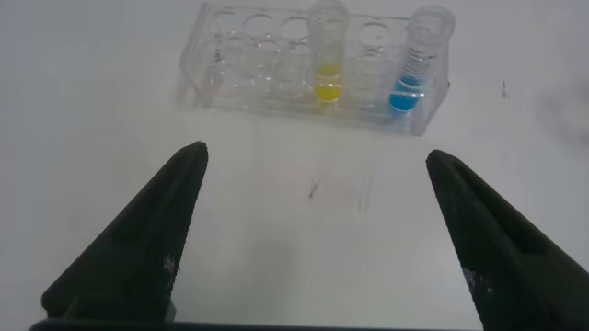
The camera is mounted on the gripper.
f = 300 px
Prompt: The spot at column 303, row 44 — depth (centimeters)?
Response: 32.6 cm.

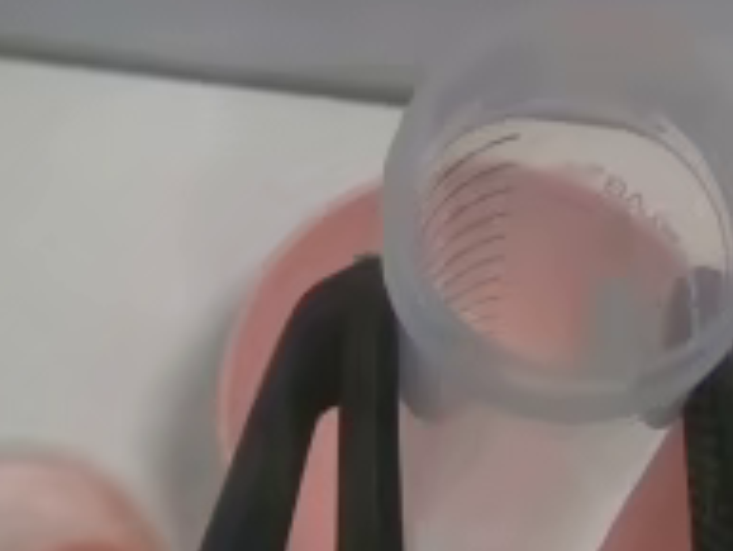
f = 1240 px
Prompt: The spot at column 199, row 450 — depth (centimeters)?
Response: 40.7 cm.

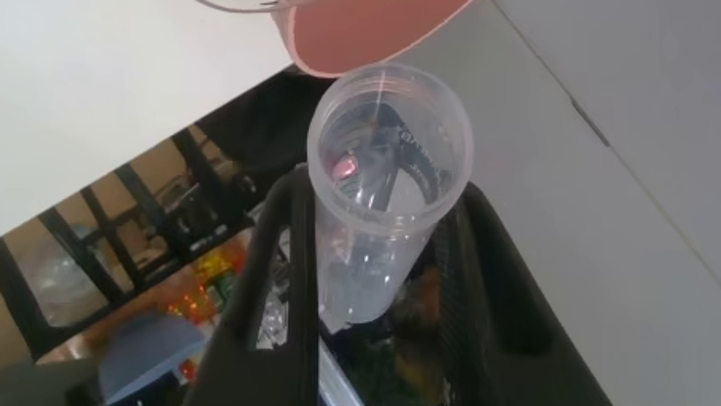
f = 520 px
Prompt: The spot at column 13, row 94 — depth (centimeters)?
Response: 24.0 cm.

